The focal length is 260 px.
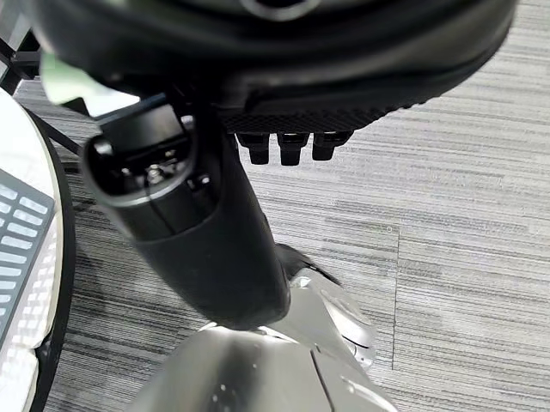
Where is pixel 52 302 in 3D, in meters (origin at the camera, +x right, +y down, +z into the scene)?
(-0.267, 0.107, 0.311)

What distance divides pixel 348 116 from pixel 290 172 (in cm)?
65.7

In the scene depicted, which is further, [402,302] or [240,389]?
[402,302]

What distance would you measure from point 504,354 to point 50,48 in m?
0.794

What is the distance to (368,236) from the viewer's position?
2.101 feet

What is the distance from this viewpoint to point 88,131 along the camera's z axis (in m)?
0.839

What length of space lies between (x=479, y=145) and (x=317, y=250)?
1.674 feet

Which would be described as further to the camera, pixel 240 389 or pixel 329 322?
pixel 329 322

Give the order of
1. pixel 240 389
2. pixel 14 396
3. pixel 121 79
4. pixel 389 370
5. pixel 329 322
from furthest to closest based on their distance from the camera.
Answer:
1. pixel 389 370
2. pixel 14 396
3. pixel 329 322
4. pixel 240 389
5. pixel 121 79

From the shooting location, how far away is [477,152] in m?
0.674

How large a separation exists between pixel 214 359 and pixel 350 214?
61.9 cm

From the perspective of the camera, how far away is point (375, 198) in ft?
2.188

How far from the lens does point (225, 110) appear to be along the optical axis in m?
0.060

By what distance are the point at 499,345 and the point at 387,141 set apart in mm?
537

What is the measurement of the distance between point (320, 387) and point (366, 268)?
1.871ft

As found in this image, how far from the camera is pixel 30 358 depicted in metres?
0.292

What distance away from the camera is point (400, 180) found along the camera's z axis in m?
0.675

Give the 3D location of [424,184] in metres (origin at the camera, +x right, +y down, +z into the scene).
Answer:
(0.384, -0.078, 0.665)

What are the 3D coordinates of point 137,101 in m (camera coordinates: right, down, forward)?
(-0.027, -0.022, 0.050)

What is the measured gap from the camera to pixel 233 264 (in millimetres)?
66

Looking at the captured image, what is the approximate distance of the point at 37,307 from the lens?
0.307m

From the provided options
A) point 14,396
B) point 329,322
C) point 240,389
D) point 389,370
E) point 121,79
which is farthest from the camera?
point 389,370

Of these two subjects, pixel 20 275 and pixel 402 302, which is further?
pixel 402 302
